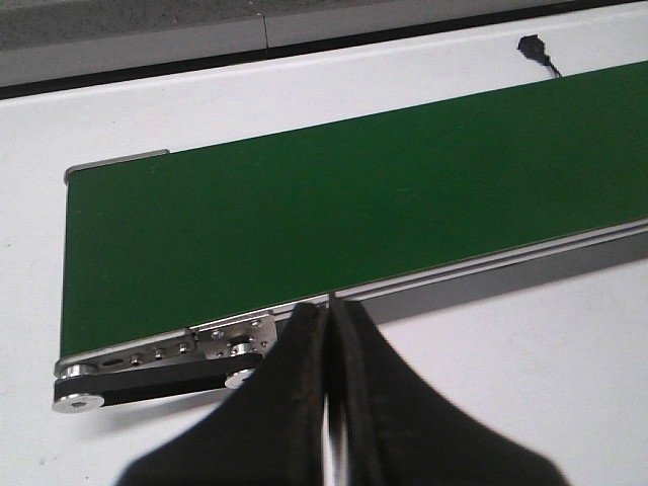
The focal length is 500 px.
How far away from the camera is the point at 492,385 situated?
13.85 inches

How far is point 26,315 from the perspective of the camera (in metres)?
0.39

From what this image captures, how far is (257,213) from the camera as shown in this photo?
14.10 inches

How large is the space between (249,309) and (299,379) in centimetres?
23.8

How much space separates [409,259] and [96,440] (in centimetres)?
24.3

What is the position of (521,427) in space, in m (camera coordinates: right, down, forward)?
(0.132, 0.139, 0.335)

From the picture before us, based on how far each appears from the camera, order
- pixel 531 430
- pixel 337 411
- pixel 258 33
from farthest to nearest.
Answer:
pixel 258 33, pixel 531 430, pixel 337 411

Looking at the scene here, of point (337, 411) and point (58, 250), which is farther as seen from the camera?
point (58, 250)

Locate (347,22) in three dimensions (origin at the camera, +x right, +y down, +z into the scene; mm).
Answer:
(26, -221, 558)

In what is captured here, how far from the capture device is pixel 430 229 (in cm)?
34.7

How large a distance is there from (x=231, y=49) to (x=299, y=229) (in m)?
0.29

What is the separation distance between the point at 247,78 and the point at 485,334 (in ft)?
1.18

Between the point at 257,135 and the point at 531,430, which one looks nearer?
the point at 531,430

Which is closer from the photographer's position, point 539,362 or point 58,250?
point 539,362

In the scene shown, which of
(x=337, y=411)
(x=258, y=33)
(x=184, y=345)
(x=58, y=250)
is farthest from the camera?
(x=258, y=33)

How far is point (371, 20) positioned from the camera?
1.847ft

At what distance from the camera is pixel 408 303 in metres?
0.39

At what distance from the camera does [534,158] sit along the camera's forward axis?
0.38m

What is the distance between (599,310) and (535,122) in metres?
0.15

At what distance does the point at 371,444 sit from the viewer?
67mm

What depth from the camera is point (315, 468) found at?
0.228 ft

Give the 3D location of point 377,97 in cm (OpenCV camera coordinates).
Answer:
(5.5, -13.0, 52.6)
